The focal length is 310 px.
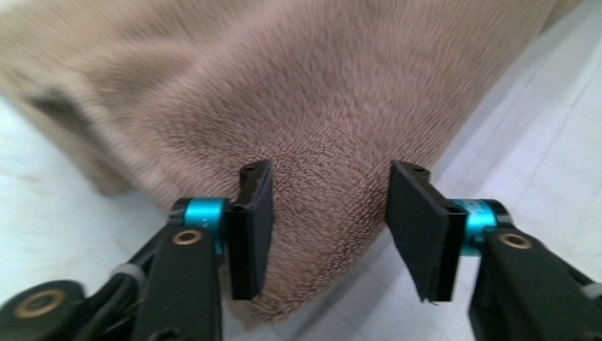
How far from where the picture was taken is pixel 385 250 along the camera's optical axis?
0.10m

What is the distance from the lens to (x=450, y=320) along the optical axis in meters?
0.11

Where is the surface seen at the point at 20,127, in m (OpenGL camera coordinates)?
(-0.133, 0.021, -0.145)

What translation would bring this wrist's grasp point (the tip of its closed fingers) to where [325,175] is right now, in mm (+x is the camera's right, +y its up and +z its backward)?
(0, 6, -3)

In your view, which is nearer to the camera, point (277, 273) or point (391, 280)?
point (277, 273)

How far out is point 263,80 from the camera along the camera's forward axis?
13.2 centimetres

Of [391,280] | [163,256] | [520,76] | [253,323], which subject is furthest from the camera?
[520,76]

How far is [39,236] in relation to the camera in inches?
4.80

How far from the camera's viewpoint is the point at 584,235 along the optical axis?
123mm

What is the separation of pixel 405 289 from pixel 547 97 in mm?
125

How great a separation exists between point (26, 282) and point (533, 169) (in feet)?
0.69

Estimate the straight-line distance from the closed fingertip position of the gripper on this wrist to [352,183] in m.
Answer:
0.01

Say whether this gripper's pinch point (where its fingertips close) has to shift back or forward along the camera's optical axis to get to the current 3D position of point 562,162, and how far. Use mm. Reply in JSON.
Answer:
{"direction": "forward", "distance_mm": 24}

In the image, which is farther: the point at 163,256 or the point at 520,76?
the point at 520,76

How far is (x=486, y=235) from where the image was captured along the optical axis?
7.1 cm

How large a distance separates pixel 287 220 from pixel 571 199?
122 millimetres

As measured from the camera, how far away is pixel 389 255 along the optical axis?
101mm

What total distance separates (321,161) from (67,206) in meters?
0.11

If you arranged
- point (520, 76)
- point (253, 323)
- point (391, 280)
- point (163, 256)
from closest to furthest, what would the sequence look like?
point (163, 256), point (253, 323), point (391, 280), point (520, 76)

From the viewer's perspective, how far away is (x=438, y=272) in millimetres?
71

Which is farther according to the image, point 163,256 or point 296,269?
point 296,269

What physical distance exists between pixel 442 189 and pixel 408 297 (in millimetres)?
47

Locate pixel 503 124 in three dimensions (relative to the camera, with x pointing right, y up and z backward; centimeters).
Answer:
(9.7, 2.2, -14.7)

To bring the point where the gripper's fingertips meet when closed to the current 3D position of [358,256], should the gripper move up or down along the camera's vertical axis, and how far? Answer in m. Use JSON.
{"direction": "down", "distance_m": 0.020}

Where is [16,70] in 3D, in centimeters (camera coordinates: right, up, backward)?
(-14.2, 5.0, -15.3)

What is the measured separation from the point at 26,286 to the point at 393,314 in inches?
5.34

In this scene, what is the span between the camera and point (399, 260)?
107mm
